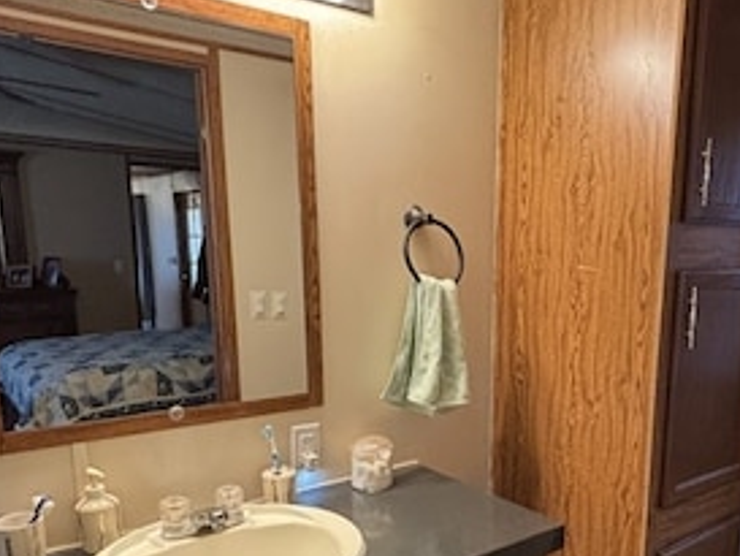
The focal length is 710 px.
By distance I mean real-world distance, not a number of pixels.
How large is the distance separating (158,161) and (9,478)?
69cm

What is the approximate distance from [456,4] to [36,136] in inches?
42.0

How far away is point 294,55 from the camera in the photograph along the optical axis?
1762 mm

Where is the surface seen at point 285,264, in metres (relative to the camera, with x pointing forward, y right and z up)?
(1.77, -0.18, 0.02)

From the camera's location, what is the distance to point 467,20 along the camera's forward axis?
202 centimetres

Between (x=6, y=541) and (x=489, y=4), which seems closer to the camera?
(x=6, y=541)

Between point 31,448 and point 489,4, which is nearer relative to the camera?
point 31,448

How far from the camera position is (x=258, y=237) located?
1.74m

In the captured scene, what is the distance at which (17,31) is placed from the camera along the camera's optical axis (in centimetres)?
150

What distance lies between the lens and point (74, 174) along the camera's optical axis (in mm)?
1557

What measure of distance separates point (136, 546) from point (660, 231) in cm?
131

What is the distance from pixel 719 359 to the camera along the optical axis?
1758 millimetres

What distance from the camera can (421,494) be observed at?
1.71 metres

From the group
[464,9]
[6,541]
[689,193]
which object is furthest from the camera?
[464,9]

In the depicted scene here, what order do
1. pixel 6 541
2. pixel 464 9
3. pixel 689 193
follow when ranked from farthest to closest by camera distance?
pixel 464 9, pixel 689 193, pixel 6 541

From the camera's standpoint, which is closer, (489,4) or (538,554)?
(538,554)

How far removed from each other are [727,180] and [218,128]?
120cm

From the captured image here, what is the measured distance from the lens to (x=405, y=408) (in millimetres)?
1919

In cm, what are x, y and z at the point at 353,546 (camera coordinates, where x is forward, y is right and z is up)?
(141, -3, -55)

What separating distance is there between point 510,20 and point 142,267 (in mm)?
1176

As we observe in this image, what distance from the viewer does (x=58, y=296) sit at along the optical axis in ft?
4.99

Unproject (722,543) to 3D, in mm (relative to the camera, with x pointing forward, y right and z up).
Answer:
(1829, 1019, -764)

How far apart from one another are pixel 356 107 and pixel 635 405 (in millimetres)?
997
